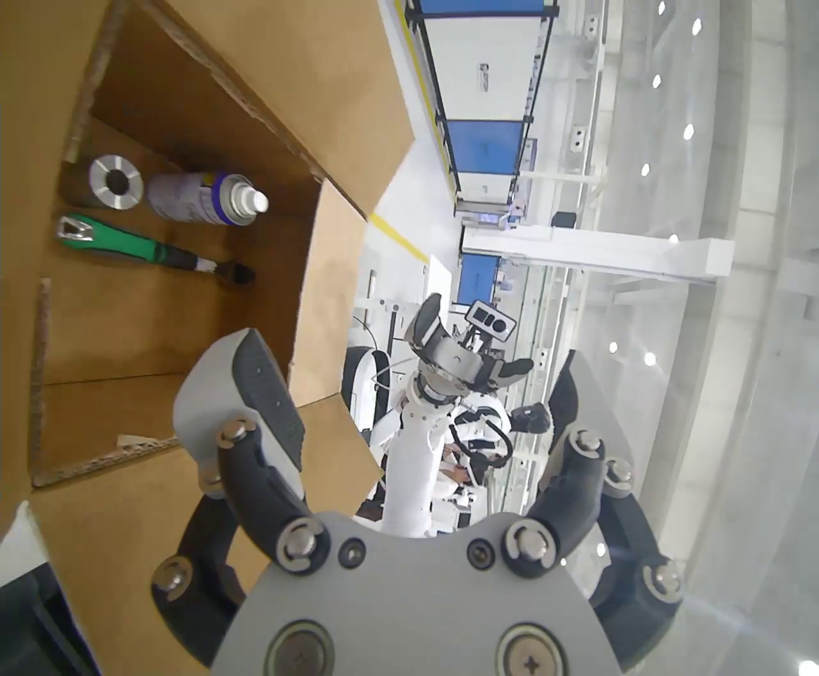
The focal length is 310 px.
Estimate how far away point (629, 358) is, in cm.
571.4
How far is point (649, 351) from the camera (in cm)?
531.9
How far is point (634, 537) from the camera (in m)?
0.067
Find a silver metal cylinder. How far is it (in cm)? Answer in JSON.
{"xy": [114, 181], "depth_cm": 21.4}
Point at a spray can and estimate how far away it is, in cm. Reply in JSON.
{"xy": [201, 197], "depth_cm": 25.5}
